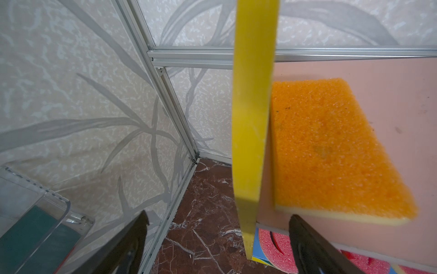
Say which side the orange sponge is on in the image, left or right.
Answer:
right
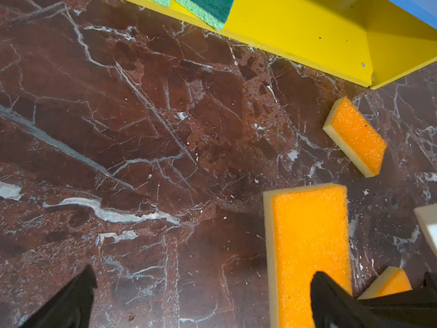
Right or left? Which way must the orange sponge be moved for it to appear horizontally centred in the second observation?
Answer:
left
